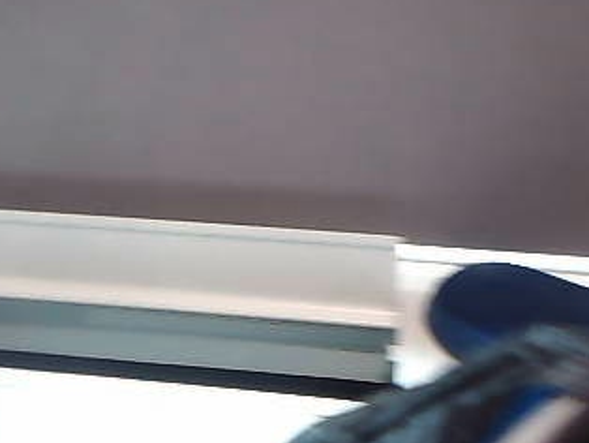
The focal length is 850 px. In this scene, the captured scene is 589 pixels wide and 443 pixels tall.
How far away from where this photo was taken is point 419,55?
539 millimetres

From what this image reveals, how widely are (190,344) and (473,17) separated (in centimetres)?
28.6

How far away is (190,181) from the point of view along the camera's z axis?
626 mm

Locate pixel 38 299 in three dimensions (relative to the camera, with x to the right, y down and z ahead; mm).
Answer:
(-188, 57, 631)

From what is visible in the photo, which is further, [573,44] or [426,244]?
[426,244]

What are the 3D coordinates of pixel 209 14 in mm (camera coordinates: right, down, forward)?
(-55, -133, 539)

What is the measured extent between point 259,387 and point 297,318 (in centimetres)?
7.0

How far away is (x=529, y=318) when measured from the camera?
1.854 ft

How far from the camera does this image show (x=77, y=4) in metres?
0.545

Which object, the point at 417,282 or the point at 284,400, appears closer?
the point at 284,400

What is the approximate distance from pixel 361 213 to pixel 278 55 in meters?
0.140

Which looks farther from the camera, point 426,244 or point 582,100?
point 426,244

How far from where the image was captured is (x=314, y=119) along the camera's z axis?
0.580 metres

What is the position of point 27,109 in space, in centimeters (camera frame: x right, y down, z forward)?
(-19.2, -8.0, 60.4)

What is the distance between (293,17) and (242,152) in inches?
4.47

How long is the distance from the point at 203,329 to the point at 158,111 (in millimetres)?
155

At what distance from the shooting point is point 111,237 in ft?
2.043

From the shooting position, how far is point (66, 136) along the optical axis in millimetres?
615

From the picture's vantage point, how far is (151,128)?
601mm

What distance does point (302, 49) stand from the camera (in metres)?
0.547

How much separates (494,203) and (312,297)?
0.146 meters
